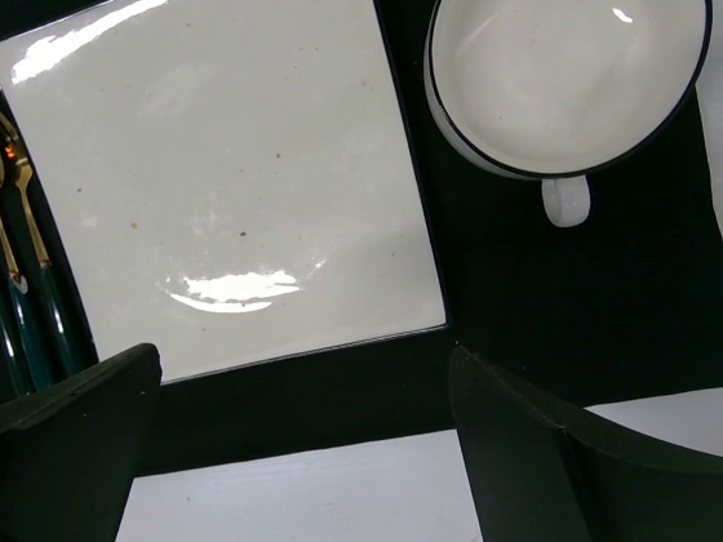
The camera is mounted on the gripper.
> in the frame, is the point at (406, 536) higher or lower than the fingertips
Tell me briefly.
The point at (406, 536) is lower in the frame.
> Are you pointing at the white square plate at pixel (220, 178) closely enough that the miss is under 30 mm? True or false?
false
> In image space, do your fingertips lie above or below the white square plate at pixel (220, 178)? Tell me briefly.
In the image, the fingertips are below the white square plate at pixel (220, 178).
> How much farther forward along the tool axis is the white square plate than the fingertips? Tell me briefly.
It's 150 mm.
